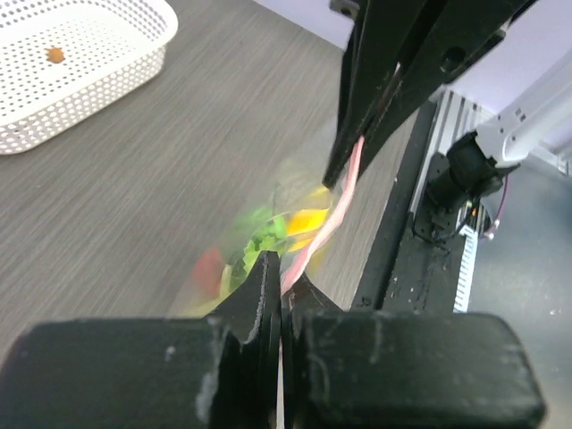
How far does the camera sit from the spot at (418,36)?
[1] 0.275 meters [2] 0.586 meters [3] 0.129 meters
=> [3]
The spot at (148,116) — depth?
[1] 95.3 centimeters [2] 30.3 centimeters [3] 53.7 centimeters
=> [3]
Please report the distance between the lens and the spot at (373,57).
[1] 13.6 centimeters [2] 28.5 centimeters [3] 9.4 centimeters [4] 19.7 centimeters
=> [1]
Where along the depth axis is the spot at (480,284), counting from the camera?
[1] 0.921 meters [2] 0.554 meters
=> [2]
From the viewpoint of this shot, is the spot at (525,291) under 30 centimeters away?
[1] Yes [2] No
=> [2]
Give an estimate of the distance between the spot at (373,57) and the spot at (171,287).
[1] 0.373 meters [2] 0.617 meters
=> [1]
